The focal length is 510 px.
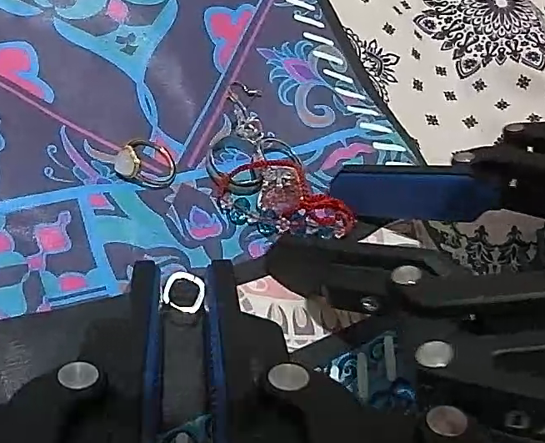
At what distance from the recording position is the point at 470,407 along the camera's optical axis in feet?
0.287

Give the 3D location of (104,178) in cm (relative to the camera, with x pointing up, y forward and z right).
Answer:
(1.3, 15.2, -5.2)

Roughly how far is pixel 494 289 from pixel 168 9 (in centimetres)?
15.4

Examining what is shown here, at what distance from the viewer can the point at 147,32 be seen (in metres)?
0.179

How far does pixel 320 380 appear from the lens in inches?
3.30

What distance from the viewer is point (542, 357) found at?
8.7 centimetres

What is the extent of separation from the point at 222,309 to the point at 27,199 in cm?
7.3

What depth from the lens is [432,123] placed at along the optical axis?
0.740ft

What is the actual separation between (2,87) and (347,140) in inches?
5.09

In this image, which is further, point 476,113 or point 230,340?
point 476,113

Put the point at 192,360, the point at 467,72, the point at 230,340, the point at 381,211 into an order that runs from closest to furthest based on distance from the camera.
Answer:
the point at 230,340 → the point at 192,360 → the point at 381,211 → the point at 467,72

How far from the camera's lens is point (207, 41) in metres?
0.190

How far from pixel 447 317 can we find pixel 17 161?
0.127 meters

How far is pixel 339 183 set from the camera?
177 millimetres

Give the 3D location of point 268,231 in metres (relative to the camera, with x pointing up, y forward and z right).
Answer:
(-0.003, 0.164, -0.001)

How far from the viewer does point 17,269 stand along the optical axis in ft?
0.414

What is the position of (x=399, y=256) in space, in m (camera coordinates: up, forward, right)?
(-0.009, 0.129, 0.033)

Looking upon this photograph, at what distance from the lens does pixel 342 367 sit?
0.146m

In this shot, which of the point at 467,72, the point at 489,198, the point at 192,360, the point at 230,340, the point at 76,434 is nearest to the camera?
the point at 76,434

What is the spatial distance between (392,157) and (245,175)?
0.065m

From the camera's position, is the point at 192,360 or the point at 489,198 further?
the point at 489,198

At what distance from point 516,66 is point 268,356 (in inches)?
8.07

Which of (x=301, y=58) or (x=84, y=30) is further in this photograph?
(x=301, y=58)
